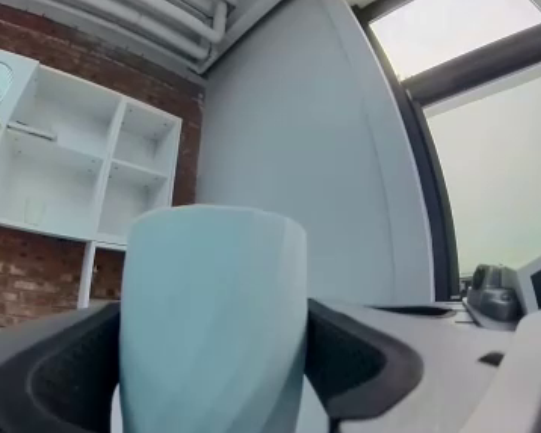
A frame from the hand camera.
Would you say the cup @ <210, 373> or the surface at <384, 148> is farther from the camera? -> the surface at <384, 148>
Could you estimate how far the surface at <263, 227> is from the camera? -> 0.065 m
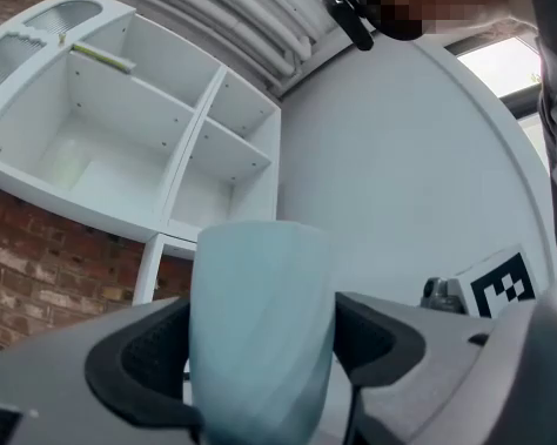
Would you say the surface at <250, 116> or the cup @ <261, 325> is farther from the camera? -> the surface at <250, 116>
Could you estimate how far the surface at <166, 201> is from the camera? -> 0.304 m
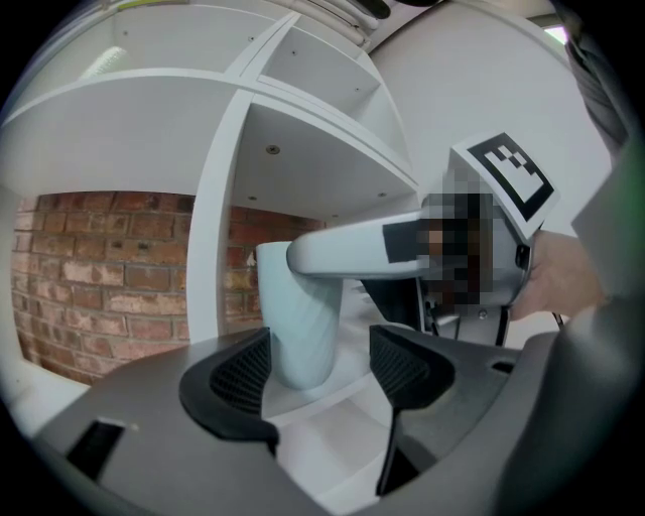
Would you say the cup @ <299, 324> or the white upright divider @ <218, 222> is farther from the camera? -> the cup
Could you estimate how far the surface at <241, 189> is from the camera? -> 0.212 m
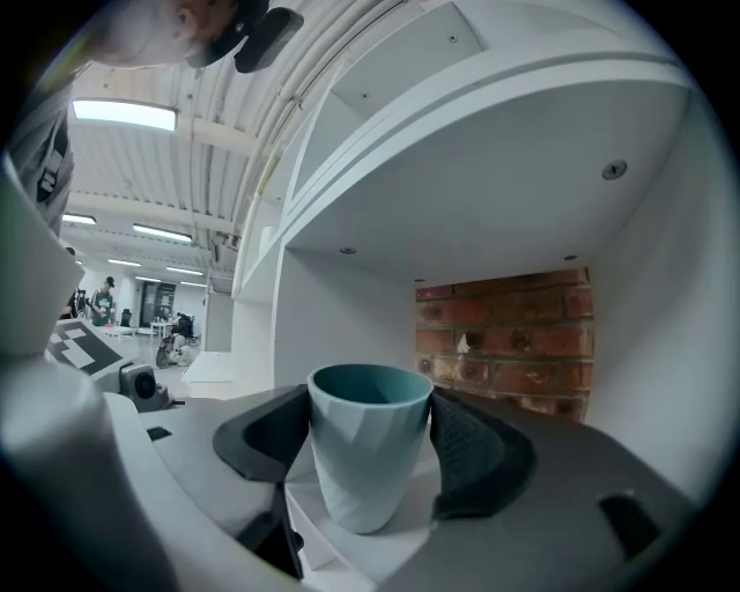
Would you say the cup @ <368, 457> or the red brick wall @ <509, 337> is farther from the camera? -> the red brick wall
Could you estimate how far the surface at <354, 341> is from the camera? -> 0.190 m
